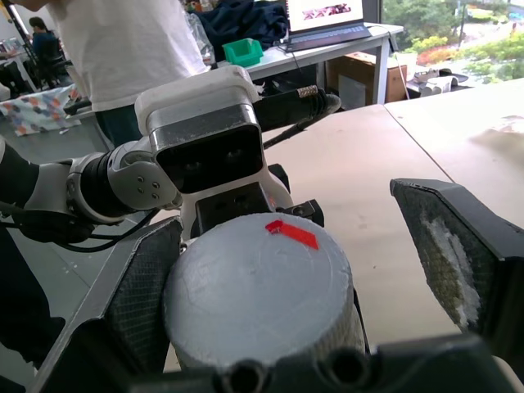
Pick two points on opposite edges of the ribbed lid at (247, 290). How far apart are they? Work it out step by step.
Physical size: about 4.6 cm
Edge pixels: (164, 301), (351, 278)
Size in the image = sqrt((351 - 164)^2 + (301 - 278)^2) = 188 px
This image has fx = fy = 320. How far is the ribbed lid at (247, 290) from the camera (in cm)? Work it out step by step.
Depth = focal length * physical size / size in the image = 320 * 4.6 / 188 = 7.8 cm
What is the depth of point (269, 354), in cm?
6.4
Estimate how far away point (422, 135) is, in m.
0.51
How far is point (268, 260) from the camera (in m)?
0.08
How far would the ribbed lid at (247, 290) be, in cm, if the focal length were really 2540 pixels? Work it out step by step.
Depth = focal length * physical size / size in the image = 2540 * 4.6 / 188 = 62.1 cm
